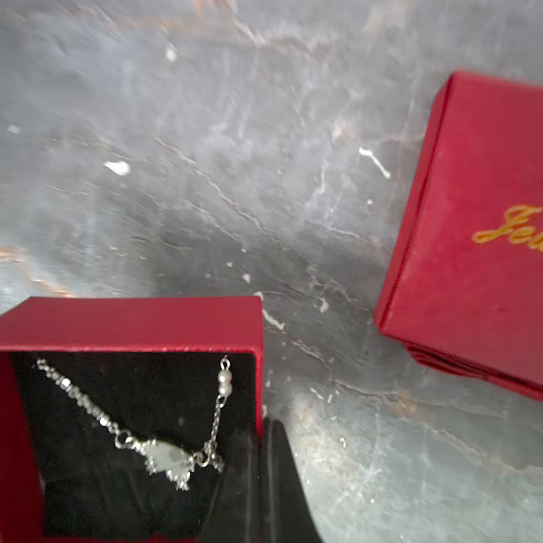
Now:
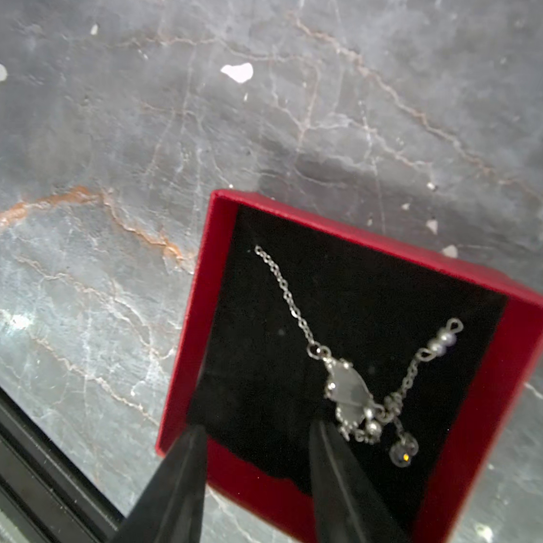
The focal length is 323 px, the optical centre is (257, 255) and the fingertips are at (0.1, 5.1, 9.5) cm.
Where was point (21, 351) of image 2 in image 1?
out of view
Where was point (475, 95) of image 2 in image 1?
[265, 192]
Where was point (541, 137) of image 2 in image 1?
[304, 220]
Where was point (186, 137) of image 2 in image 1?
[81, 211]
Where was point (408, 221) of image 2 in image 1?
[232, 275]
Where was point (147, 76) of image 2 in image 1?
[53, 165]
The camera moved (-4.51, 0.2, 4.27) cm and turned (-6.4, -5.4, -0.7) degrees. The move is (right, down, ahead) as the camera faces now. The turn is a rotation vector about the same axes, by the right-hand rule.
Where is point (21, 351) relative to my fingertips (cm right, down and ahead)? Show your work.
Same point in image 1: out of view, so can't triangulate
Depth ~ 16.5 cm
Right of the camera ~ -12.1 cm
Down from the camera ~ 4.6 cm
Offset = (right, down, depth) - fingertips = (-12.1, 4.6, 16.5) - (0.1, 5.1, 9.5) = (-12.2, -0.5, 7.0) cm
Between the fingers? no
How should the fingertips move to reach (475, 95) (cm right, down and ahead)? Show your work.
Same point in image 1: (265, 192)
Lens distortion: small
Corrected for the turn = (265, 192) rotated by (6.4, 5.4, 0.7) degrees = (297, 153)
Parallax in x = 297 - 475 = -178 px
Pixels from centre = 297 - 257 = 40 px
Depth = (focal length * move right - pixels from centre * move ahead) / parallax = (323 * (-4.51) - 40 * 4.27) / (-178) = (-1456.73 - 170.8) / (-178) = -1627.53 / (-178) = 9.1 cm
Right of the camera ~ 6.2 cm
Down from the camera ~ -4.2 cm
Offset = (right, down, depth) - fingertips = (6.2, -4.2, 9.1) - (0.1, 5.1, 9.5) = (6.1, -9.3, -0.4) cm
Between the fingers? no
